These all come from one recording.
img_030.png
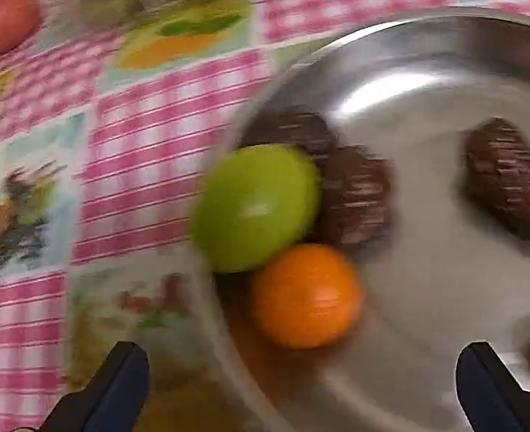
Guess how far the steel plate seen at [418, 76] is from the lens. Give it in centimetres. 21.6
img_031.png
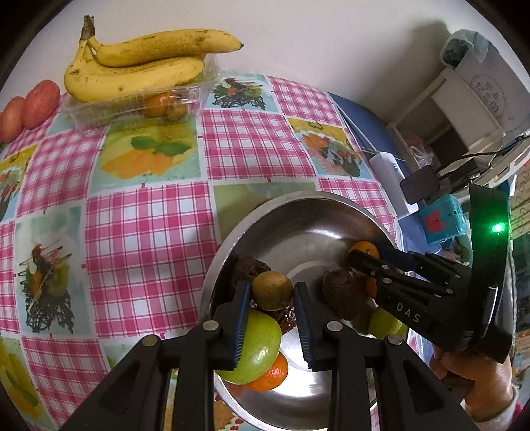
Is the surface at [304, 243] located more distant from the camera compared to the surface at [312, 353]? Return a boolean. True
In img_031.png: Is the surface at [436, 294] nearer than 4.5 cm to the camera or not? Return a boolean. False
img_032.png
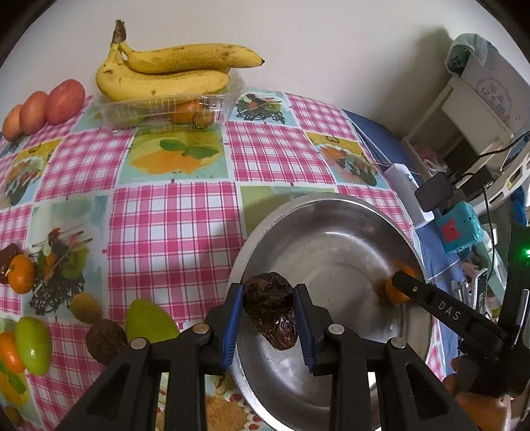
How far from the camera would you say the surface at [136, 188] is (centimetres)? 17.0
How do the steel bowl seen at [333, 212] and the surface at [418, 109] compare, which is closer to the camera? steel bowl seen at [333, 212]
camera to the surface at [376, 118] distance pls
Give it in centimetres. 44.6
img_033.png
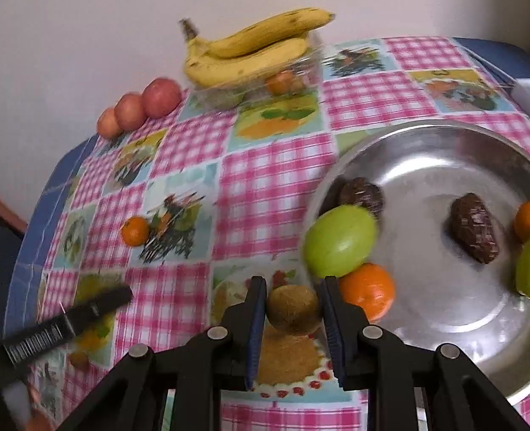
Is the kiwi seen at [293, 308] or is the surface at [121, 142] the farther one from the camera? surface at [121, 142]
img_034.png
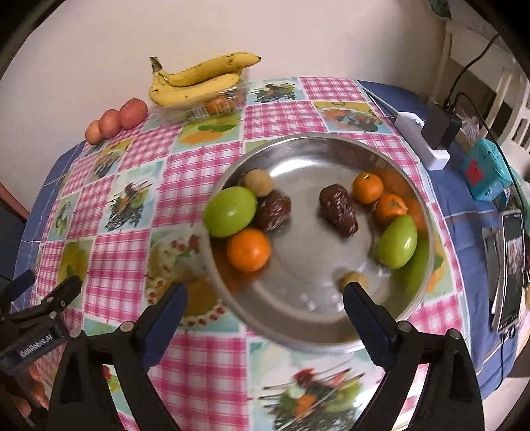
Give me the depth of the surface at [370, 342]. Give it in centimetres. 6.9
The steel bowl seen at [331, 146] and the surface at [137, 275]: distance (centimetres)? 28.2
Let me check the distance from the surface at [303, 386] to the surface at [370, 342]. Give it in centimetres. 11.0
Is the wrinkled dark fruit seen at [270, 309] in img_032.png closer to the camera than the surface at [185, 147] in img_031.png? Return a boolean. True
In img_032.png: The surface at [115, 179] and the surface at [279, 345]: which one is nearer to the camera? surface at [279, 345]
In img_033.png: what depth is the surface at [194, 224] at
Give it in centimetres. 26.2
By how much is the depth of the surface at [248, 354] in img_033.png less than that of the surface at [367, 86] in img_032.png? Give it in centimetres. 28.7
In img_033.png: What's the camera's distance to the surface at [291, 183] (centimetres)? 24.0
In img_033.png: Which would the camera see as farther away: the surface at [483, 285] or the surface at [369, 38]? surface at [369, 38]
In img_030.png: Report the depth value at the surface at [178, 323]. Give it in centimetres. 19.4
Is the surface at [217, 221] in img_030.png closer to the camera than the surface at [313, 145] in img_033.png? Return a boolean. True
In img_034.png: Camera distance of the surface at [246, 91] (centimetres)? 29.6
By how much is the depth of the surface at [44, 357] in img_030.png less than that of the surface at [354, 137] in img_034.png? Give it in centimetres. 4.2
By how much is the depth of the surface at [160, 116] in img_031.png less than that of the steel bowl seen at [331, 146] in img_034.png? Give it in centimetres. 4.4
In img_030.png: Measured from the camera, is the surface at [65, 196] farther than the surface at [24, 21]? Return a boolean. False
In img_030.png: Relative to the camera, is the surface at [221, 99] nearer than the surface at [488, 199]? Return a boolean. False
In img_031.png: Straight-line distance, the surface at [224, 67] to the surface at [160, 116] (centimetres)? 17.3
